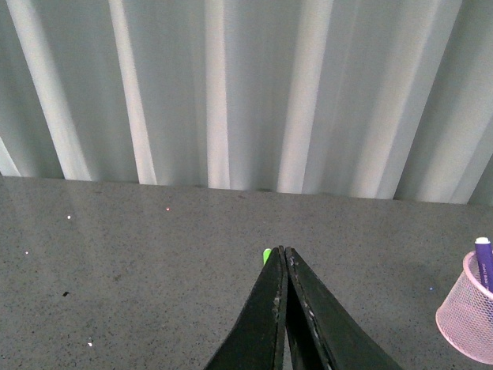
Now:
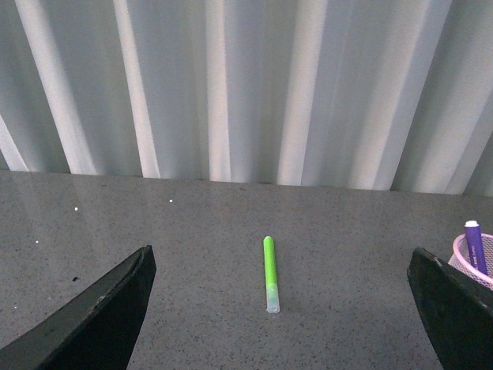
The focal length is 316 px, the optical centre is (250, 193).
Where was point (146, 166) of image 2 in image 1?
[142, 172]
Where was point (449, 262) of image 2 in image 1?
[458, 280]
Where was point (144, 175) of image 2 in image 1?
[141, 182]
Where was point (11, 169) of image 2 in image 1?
[3, 174]
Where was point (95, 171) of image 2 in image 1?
[89, 177]
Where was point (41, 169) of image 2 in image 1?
[33, 174]
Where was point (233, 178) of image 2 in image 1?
[232, 185]
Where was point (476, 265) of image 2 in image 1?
[486, 284]
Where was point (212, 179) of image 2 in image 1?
[210, 186]
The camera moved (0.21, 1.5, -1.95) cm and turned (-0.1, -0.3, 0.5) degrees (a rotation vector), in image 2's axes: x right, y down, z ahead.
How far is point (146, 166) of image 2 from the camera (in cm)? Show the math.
Same point in image 1: (142, 172)
Lens distortion: small
With the camera's turn undone = (142, 172) rotated by (0.1, 0.3, -0.5) degrees = (144, 172)
Disparity in y = 172 − 166 = 6 px, too small to triangulate
Depth ≈ 66.3 cm
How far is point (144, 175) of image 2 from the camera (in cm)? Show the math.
Same point in image 1: (141, 182)
Lens distortion: small
With the camera's turn undone = (141, 182) rotated by (0.1, 0.3, -0.5) degrees = (143, 182)
Disparity in y = 182 − 175 = 7 px, too small to triangulate
Depth ≈ 68.0 cm
